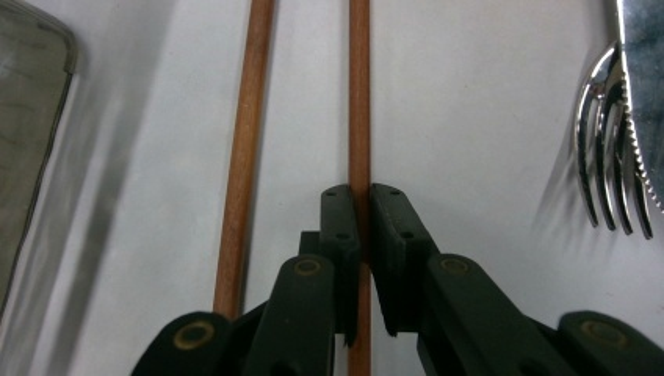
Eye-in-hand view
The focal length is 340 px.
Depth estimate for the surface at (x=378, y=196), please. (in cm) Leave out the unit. 9.0
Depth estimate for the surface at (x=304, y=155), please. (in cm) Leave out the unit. 11.0
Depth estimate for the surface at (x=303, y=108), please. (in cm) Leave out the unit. 10.9
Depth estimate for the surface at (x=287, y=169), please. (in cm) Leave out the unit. 11.0
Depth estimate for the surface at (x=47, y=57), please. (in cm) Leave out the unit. 9.8
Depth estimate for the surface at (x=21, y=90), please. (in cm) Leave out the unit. 9.3
